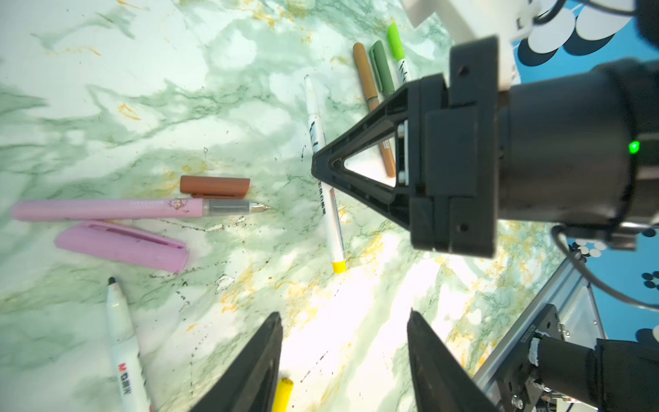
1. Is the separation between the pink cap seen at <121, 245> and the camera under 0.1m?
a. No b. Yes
a
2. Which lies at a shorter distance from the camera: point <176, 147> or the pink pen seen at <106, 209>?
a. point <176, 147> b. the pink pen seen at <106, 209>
b
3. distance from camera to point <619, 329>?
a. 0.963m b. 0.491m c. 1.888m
b
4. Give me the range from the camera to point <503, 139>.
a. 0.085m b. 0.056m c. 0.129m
a
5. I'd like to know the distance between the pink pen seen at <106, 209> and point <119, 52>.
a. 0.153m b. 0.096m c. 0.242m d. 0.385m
b
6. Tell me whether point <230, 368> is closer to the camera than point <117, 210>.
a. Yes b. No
a
